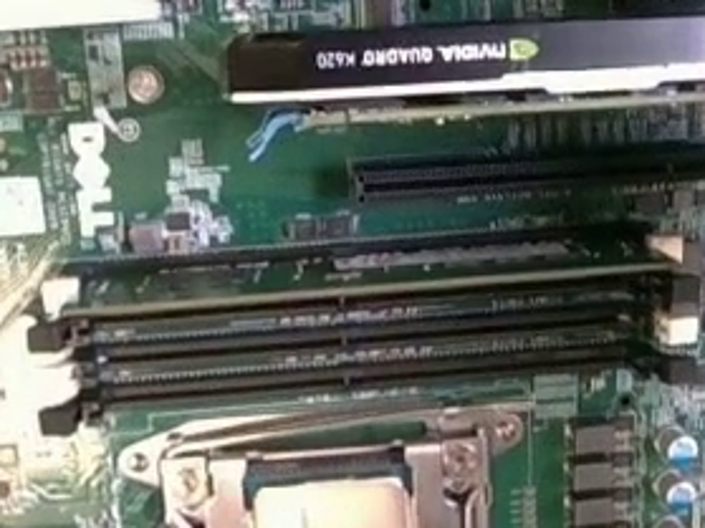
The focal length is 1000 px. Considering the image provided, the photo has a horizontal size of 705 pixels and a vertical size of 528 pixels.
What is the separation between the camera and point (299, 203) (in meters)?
0.238

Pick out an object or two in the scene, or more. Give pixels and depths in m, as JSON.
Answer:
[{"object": "black graphics card", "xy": [483, 61], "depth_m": 0.165}]

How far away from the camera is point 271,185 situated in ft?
0.777

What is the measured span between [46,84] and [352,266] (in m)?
0.081

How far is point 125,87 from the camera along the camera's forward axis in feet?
0.748

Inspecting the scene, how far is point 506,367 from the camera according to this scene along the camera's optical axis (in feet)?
0.819

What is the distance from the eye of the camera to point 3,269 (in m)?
0.235

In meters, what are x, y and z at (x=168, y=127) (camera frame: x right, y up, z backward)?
(-0.043, 0.032, -0.231)

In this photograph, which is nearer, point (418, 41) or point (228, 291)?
point (418, 41)

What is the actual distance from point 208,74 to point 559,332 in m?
0.106

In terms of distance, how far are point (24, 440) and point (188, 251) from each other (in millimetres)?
64

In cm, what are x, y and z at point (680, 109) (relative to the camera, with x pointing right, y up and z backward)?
(7.9, 3.7, -24.2)

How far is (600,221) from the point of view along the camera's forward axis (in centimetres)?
24.6

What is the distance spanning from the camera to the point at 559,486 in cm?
26.2

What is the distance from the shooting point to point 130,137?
23.1cm

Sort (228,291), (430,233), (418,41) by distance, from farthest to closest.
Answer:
(430,233) > (228,291) > (418,41)

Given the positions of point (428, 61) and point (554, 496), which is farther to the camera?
point (554, 496)

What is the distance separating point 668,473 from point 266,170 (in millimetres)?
133
